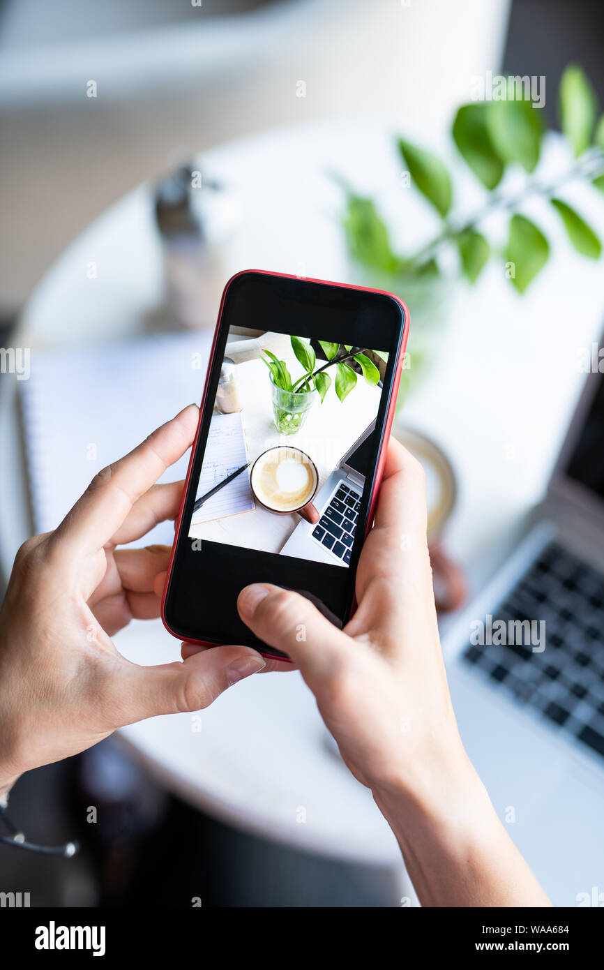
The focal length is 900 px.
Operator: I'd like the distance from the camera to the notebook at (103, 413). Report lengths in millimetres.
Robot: 495 mm
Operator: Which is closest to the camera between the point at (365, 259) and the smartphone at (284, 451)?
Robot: the smartphone at (284, 451)
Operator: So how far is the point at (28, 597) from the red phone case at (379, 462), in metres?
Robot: 0.142 m
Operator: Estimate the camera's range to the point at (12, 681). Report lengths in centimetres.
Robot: 33.4 cm
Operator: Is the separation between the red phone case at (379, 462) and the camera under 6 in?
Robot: no
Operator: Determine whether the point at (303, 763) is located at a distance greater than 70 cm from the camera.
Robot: no
